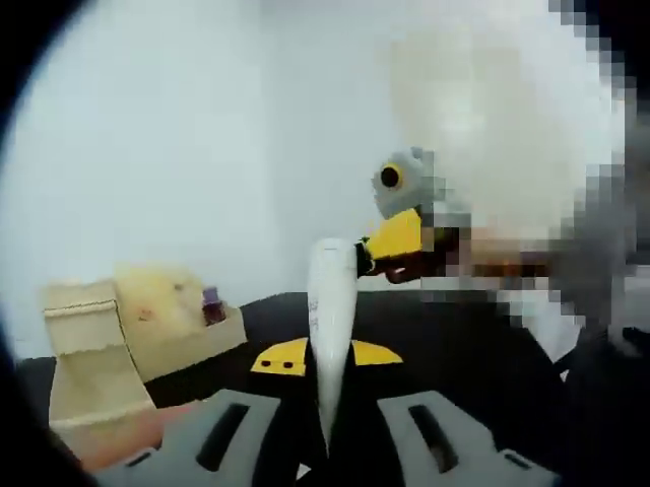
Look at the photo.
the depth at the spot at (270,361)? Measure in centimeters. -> 8.3
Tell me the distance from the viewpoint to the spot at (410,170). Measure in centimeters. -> 20.2
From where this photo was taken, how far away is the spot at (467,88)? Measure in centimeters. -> 43.0
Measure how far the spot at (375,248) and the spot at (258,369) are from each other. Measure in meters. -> 0.081
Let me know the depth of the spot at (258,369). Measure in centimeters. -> 7.6
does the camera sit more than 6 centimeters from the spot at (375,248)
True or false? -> True
